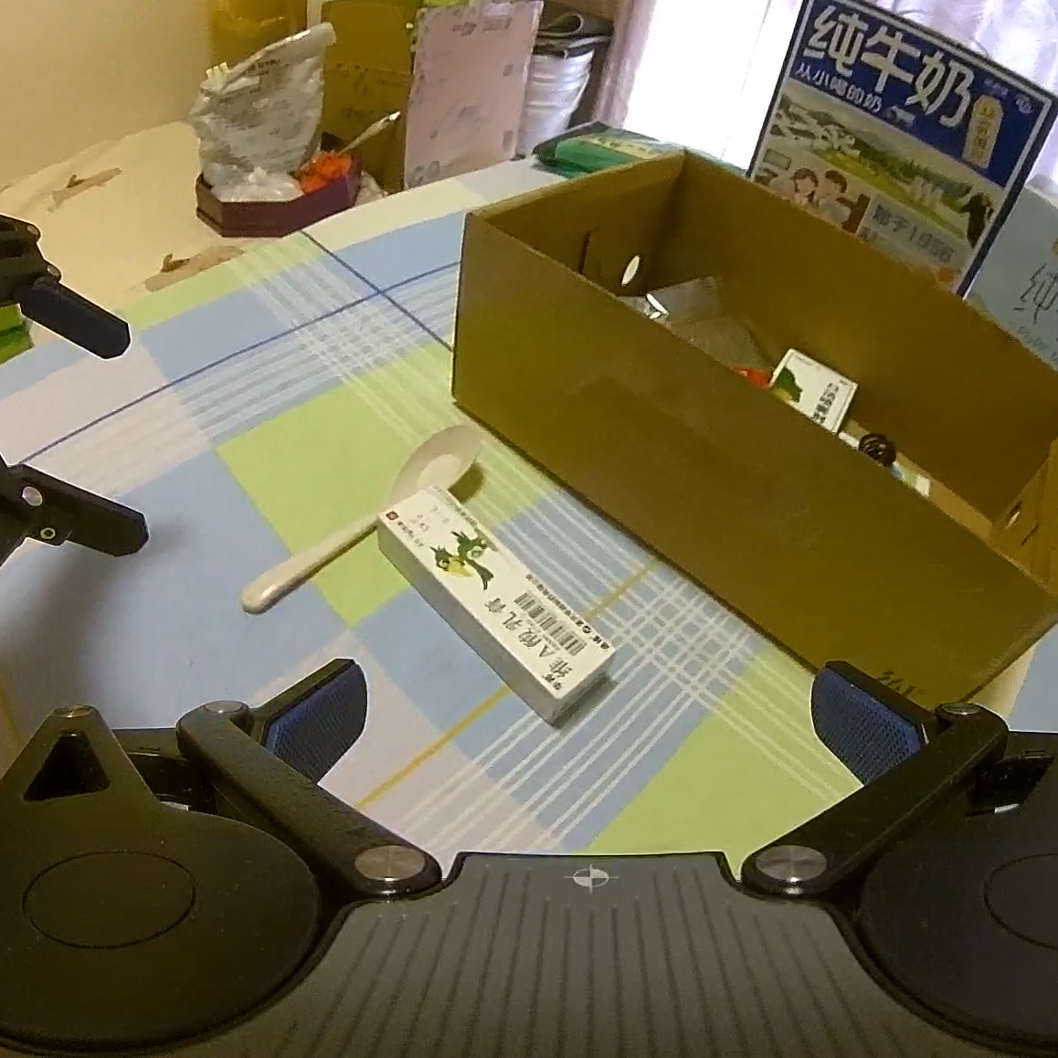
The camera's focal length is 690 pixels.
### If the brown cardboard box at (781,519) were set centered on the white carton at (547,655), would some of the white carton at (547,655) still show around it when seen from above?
No.

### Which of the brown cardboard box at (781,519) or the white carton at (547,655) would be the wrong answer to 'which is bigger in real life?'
The white carton.

